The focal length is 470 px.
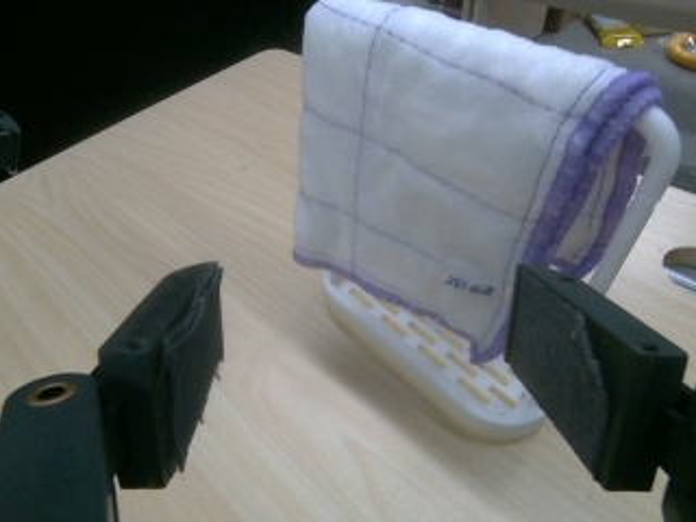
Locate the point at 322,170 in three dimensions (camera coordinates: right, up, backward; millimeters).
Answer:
(-13, 45, -233)

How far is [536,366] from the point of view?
0.10 m

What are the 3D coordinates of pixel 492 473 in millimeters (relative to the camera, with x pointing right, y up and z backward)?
(78, -115, -259)

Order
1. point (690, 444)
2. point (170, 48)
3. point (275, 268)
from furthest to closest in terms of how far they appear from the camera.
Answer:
1. point (170, 48)
2. point (275, 268)
3. point (690, 444)

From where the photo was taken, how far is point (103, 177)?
45.6cm

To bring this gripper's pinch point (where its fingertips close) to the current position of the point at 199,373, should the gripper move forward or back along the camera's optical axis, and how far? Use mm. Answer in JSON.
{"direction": "back", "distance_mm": 30}

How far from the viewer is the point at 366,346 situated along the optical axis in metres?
0.31

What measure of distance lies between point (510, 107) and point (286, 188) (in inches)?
11.60

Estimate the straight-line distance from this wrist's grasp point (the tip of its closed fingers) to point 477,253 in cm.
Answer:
10.3

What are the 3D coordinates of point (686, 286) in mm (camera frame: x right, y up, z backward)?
(239, -18, -347)

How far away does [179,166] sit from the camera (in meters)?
0.46

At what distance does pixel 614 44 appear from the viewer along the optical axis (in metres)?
1.90

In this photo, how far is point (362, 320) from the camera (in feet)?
0.99

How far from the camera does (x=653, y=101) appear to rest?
14.3 centimetres

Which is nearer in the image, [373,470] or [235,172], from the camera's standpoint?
[373,470]

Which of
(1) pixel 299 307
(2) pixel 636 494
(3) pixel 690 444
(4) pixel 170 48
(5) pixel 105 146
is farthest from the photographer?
(4) pixel 170 48

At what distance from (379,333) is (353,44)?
0.557 ft

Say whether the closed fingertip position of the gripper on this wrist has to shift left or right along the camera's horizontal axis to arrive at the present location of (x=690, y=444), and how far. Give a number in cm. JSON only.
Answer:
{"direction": "right", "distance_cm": 4.3}

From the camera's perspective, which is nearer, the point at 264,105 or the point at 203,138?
the point at 203,138

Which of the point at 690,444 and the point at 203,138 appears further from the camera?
the point at 203,138

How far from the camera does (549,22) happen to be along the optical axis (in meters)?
1.99

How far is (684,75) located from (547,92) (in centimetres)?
204.2

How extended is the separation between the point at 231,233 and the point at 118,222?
0.11 metres

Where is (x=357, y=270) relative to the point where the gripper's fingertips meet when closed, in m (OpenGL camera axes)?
(0.003, 0.003, -0.146)

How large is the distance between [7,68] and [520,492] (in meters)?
1.03

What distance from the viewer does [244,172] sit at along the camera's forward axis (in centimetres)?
45.1

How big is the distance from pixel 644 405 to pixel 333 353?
0.827 feet
